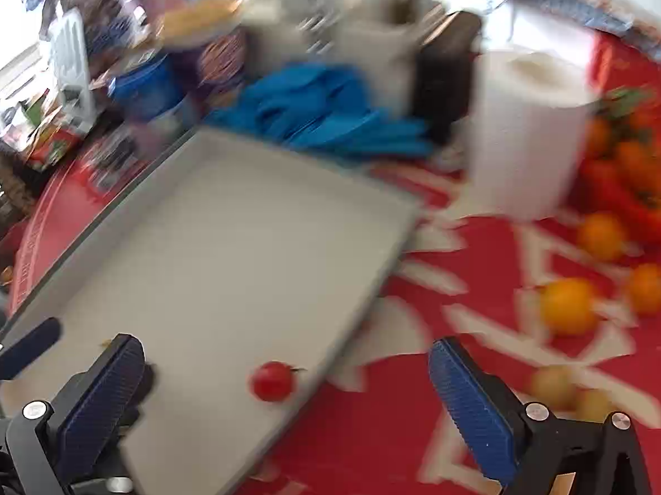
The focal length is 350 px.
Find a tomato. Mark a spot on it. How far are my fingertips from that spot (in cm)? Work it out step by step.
Where the fingertips would meet: pixel (287, 332), depth ≈ 12.9 cm
Tomato: pixel (273, 380), depth ≈ 16.2 cm
Forward = object depth − fingertip depth = 16.2 − 12.9 = 3.3 cm
Right of the fingertips ≈ -0.7 cm
Down from the fingertips ≈ 3.5 cm
Distance = √(forward² + right² + down²) = √(3.3² + (-0.7)² + 3.5²) = 4.9 cm
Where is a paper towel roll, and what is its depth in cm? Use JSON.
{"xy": [527, 136], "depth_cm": 15.9}
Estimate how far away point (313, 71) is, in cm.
25.5
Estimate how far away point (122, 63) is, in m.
0.250
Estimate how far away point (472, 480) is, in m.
0.122
